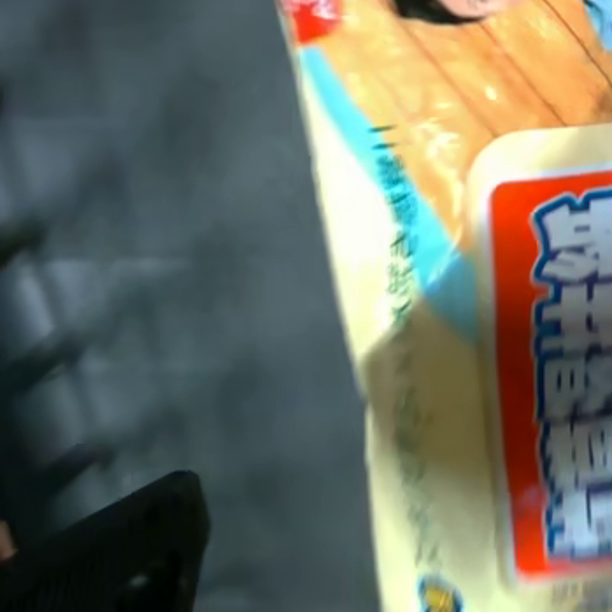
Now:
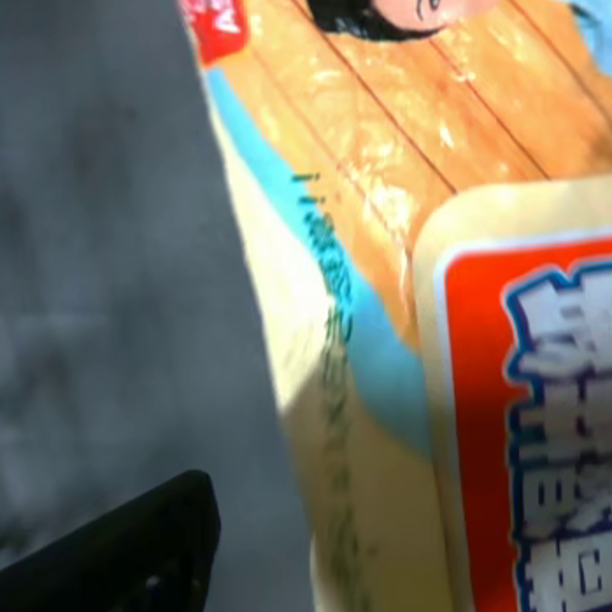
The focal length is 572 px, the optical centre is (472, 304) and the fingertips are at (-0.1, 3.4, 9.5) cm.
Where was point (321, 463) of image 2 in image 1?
[387, 353]
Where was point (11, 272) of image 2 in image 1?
[109, 223]
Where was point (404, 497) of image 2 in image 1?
[453, 377]
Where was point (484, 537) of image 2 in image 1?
[514, 415]
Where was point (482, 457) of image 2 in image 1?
[513, 348]
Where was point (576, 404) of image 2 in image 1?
[585, 303]
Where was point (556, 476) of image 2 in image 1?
[570, 365]
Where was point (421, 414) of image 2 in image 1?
[469, 307]
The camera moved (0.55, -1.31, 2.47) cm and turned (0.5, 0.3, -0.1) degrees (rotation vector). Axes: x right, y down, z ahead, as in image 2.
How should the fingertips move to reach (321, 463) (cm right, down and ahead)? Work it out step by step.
Same point in image 1: (387, 353)
Lens distortion: small
With the camera's turn undone = (387, 353) rotated by (-0.5, -0.3, 0.1) degrees = (384, 358)
Shift in y = 358 - 463 = -105 px
Pixels from centre = 358 - 304 = 54 px
Depth = (focal length · move down - pixels from centre · move ahead) / shift = (572 · (-1.31) - 54 · 2.47) / (-105) = (-749.32 - 133.38) / (-105) = -882.7 / (-105) = 8.4 cm
Right of the camera = (x - centre x) · depth / focal length = (321 - 472) · 8.4 / 572 = -2.2 cm
Down from the camera = (y - centre y) · depth / focal length = (463 - 304) · 8.4 / 572 = 2.3 cm
From the fingertips = (right, down, depth) - fingertips = (-2.2, 2.3, 8.4) - (-0.1, 3.4, 9.5) = (-2.1, -1.1, -1.1) cm
Between the fingers? maybe
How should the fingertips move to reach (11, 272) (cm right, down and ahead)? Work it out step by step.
Same point in image 1: (109, 223)
Lens distortion: small
With the camera's turn undone = (109, 223) rotated by (-0.5, -0.3, 0.1) degrees = (105, 227)
Shift in x = 105 - 11 = 94 px
Pixels from centre = 105 - 472 = -367 px
Depth = (focal length · move right - pixels from centre · move ahead) / shift = (572 · 0.55 - (-367) · 2.47) / 94 = (314.6 - (-906.49)) / 94 = 1221.09 / 94 = 13.0 cm
Right of the camera = (x - centre x) · depth / focal length = (11 - 472) · 13.0 / 572 = -10.5 cm
Down from the camera = (y - centre y) · depth / focal length = (272 - 304) · 13.0 / 572 = -0.7 cm
From the fingertips = (right, down, depth) - fingertips = (-10.5, -0.7, 13.0) - (-0.1, 3.4, 9.5) = (-10.4, -4.1, 3.5) cm
Between the fingers? no
